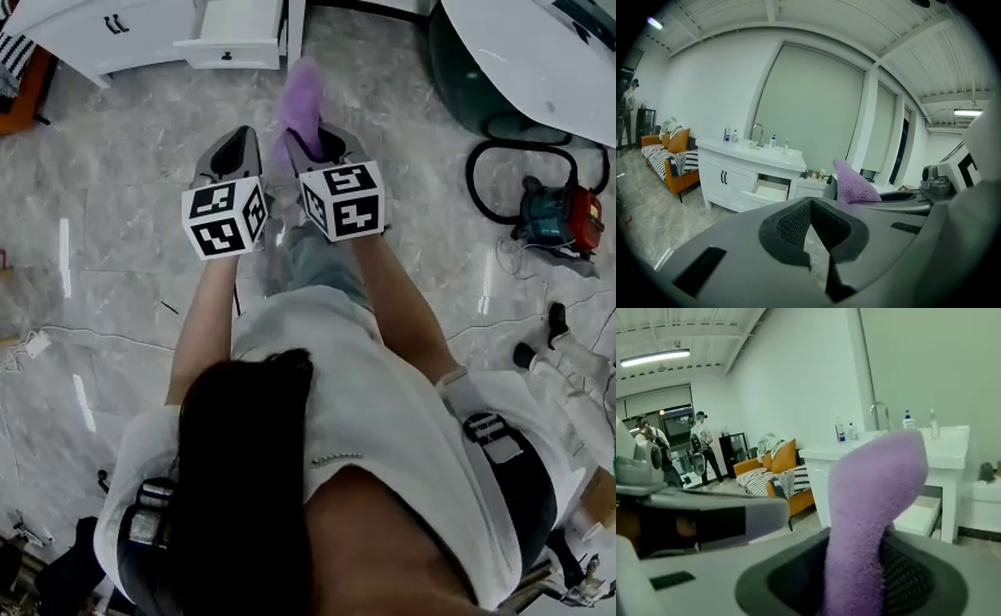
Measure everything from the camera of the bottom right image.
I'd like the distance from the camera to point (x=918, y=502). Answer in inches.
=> 24.4 inches
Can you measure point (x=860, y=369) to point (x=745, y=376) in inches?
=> 108.4 inches
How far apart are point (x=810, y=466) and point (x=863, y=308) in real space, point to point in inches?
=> 55.1 inches
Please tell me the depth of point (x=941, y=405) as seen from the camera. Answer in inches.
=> 32.9 inches
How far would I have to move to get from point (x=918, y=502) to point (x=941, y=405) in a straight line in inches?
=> 28.6 inches
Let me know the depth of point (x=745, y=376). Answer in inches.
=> 122.5 inches
